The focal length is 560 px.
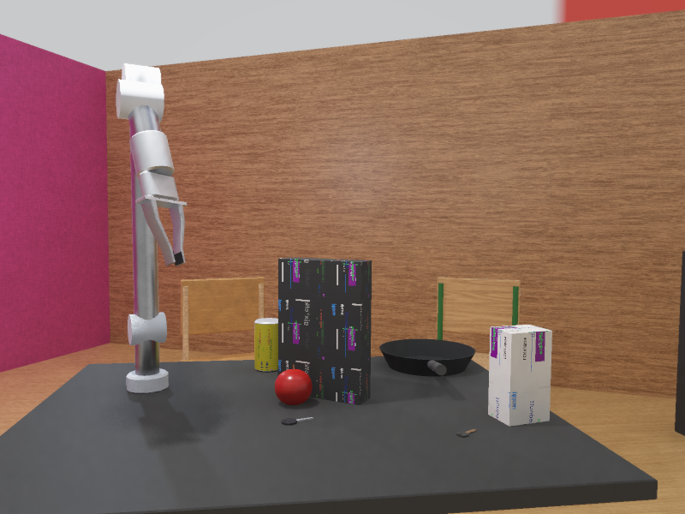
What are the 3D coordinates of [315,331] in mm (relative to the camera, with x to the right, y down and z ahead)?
(-55, 151, 1141)

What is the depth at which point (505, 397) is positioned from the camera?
100.3cm

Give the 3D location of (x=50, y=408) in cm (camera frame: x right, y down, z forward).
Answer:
(-56.0, 28.9, 107.2)

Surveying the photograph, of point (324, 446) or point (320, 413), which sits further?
point (320, 413)

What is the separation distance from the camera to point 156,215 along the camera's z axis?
2.972 ft

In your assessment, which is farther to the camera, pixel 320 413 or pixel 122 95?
pixel 320 413

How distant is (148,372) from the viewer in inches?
46.36

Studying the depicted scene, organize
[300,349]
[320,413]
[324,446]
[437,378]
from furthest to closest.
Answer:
[437,378] > [300,349] > [320,413] > [324,446]

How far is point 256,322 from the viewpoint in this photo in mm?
1345

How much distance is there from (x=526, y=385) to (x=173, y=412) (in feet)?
2.14

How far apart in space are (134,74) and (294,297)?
1.812 ft

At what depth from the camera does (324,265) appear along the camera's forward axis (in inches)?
44.27

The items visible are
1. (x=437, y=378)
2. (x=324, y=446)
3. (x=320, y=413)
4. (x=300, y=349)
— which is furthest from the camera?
(x=437, y=378)

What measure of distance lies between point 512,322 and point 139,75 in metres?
2.27

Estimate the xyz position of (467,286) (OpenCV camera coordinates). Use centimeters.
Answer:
(65.0, 15.4, 292.3)

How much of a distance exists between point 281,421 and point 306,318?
222 millimetres

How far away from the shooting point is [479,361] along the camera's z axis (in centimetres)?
275.9

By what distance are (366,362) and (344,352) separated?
53 millimetres

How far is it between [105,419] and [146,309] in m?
0.24

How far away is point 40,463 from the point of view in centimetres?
82.5

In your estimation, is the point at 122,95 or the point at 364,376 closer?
the point at 122,95

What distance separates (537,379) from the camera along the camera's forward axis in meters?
1.01

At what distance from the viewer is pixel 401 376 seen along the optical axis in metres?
1.32
